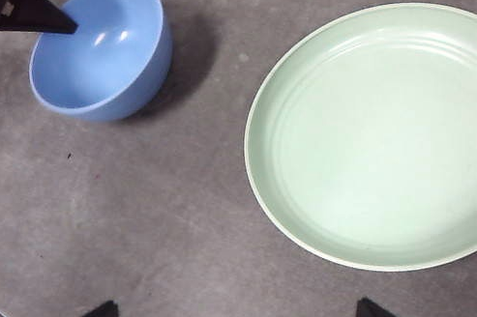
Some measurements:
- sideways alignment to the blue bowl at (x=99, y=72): 13 centimeters left
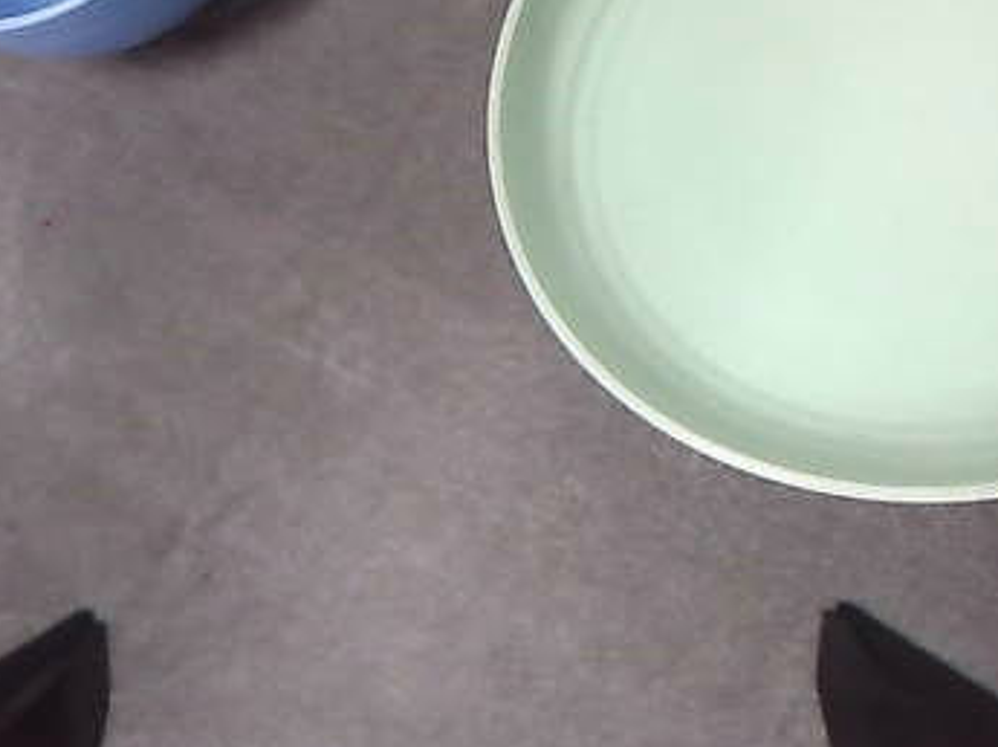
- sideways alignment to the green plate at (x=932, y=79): 11 centimeters right
